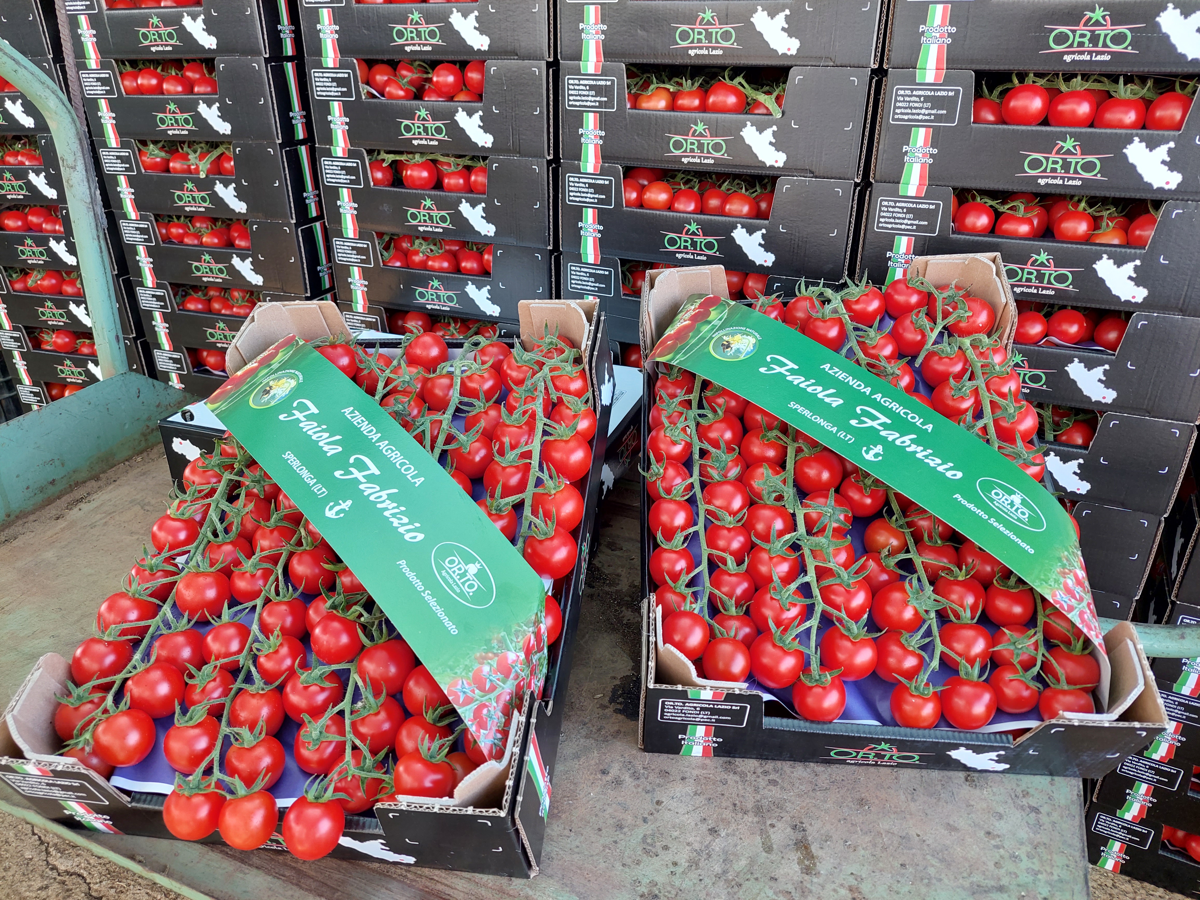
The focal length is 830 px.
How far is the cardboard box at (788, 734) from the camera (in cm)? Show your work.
Edge pixels: (640, 714), (1165, 714)
Actual size ≈ 40.9 cm
Size in the image = 1165 - 640 = 525 px
Depth = focal length × actual size / size in the image = 830 × 40.9 / 525 = 64.7 cm
